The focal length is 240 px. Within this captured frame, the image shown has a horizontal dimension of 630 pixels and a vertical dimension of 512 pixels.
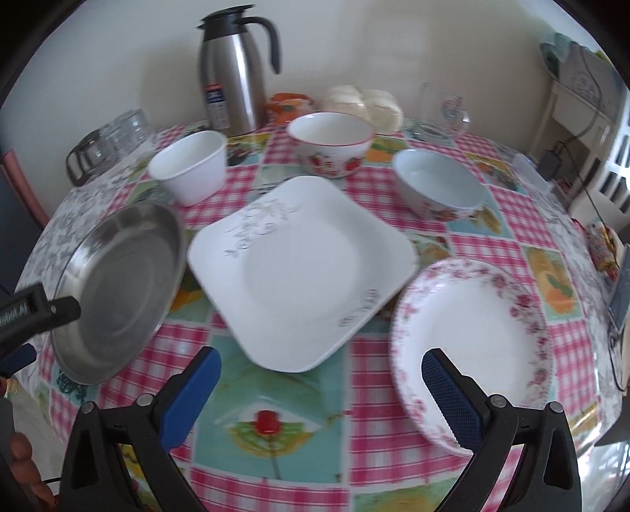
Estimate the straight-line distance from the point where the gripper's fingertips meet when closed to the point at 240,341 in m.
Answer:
0.07

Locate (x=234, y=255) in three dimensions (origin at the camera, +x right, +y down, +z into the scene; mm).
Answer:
(-83, -22, 227)

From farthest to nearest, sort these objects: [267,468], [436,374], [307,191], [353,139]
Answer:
1. [353,139]
2. [307,191]
3. [267,468]
4. [436,374]

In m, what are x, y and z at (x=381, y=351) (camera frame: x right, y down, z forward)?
(0.052, 0.061, 0.189)

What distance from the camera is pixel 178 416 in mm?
61

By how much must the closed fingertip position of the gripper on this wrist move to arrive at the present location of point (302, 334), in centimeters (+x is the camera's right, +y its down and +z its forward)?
(-1.4, 0.7, 5.4)

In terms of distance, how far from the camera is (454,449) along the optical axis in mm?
120

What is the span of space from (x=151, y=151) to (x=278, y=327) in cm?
53.1

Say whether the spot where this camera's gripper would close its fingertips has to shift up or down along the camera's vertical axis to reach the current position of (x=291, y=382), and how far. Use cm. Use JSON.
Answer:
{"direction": "down", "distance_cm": 4.5}

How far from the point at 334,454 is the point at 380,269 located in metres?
0.16

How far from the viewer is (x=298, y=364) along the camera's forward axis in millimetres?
154

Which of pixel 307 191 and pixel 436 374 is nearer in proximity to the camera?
pixel 436 374

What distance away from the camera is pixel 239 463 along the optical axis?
136 mm

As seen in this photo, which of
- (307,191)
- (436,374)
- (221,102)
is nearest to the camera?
(436,374)

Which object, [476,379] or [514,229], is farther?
[514,229]

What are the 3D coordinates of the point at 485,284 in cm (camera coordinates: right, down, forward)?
(17.1, 0.7, 20.6)

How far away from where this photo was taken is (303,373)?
0.588ft

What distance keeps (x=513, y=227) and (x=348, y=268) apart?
276 mm

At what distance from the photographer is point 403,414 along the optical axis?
0.526 feet

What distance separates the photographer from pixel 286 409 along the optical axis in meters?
0.16

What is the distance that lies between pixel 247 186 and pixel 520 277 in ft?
1.24

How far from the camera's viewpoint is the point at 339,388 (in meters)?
0.17

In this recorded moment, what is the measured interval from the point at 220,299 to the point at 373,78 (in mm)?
571

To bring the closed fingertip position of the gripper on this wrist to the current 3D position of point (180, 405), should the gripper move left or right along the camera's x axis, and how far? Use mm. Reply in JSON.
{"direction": "left", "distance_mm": 48}

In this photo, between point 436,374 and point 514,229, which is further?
point 514,229

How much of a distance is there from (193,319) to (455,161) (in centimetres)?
35.7

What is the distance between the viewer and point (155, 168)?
24.8 centimetres
